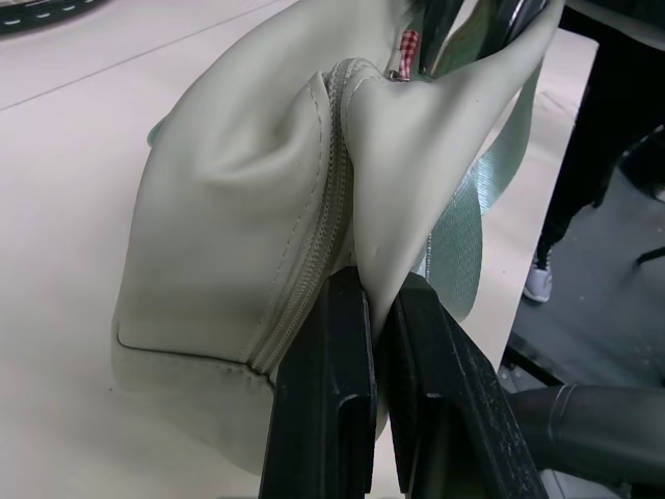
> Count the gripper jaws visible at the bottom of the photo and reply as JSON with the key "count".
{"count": 2}
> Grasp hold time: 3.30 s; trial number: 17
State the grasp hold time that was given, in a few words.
3.30 s
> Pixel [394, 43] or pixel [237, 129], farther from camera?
Pixel [394, 43].
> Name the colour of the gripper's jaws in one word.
Black
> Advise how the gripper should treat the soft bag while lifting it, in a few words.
Grip firmly and lift slowly.
